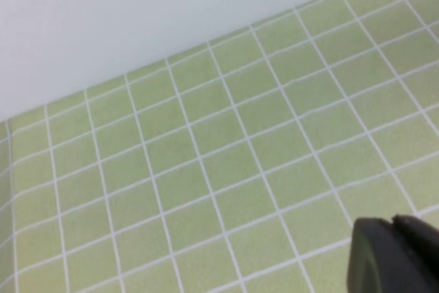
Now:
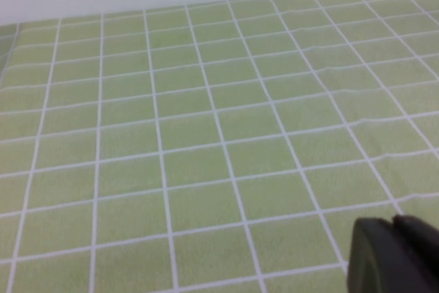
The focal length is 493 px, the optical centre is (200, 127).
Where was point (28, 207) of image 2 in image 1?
out of view
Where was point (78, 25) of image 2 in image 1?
[66, 114]
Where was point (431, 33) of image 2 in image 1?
[433, 66]
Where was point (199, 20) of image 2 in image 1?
[185, 83]
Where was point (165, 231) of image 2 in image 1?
out of view
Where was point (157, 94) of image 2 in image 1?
[164, 214]
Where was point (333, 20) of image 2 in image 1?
[325, 60]
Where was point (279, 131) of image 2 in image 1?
[292, 255]
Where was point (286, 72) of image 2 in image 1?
[287, 159]
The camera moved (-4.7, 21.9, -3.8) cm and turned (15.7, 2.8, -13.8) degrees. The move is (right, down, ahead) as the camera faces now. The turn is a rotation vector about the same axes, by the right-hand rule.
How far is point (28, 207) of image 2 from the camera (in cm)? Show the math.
Match in image 1: out of view, so can't triangulate
Estimated depth ≈ 35.3 cm
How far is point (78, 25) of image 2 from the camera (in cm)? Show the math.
Match in image 1: (66, 114)
Lens distortion: small
With the camera's turn undone = (66, 114) rotated by (-15.7, -2.8, 13.8) degrees = (27, 215)
Parallax in y = 215 - 25 = 190 px
Pixels from centre = 215 - 127 = 88 px
Depth = (focal length · move down - pixels from centre · move ahead) / parallax = (493 · 21.9 - 88 · (-3.8)) / 190 = (10796.7 - (-334.4)) / 190 = 11131.1 / 190 = 58.6 cm
